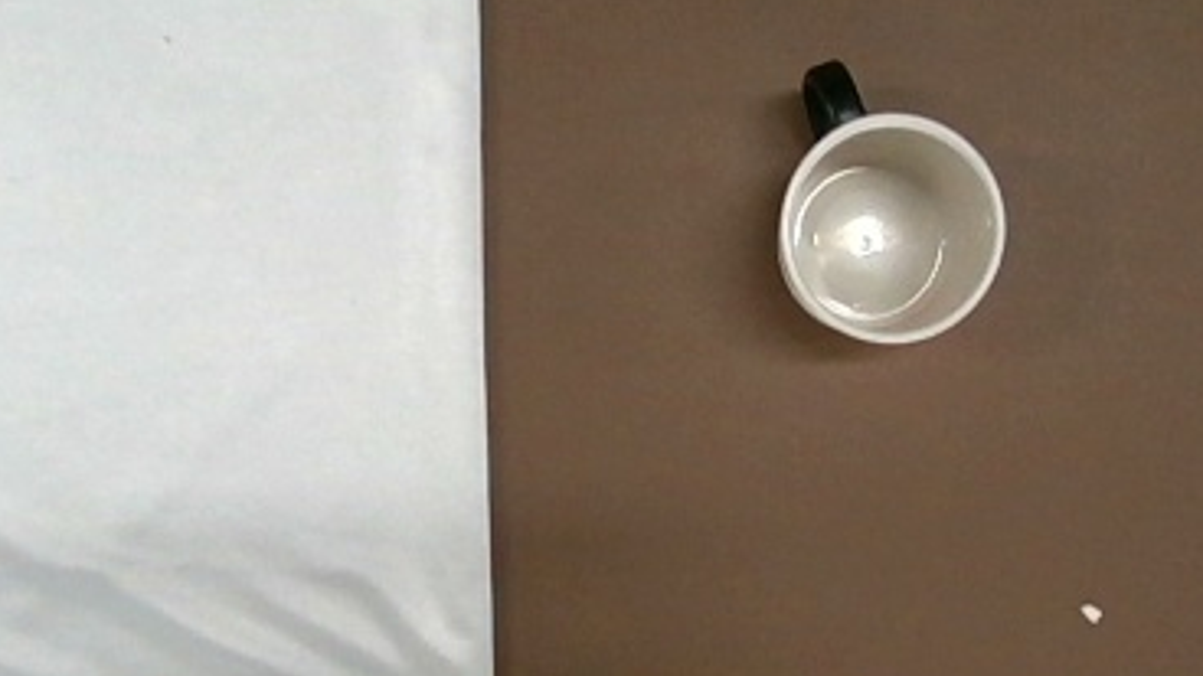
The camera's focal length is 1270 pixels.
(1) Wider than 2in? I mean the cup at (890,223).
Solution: Yes
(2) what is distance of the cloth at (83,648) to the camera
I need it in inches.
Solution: Roughly 25.0in
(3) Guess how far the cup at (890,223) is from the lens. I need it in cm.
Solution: Roughly 60.5cm
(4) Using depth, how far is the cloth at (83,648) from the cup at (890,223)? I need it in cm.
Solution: Roughly 45.4cm
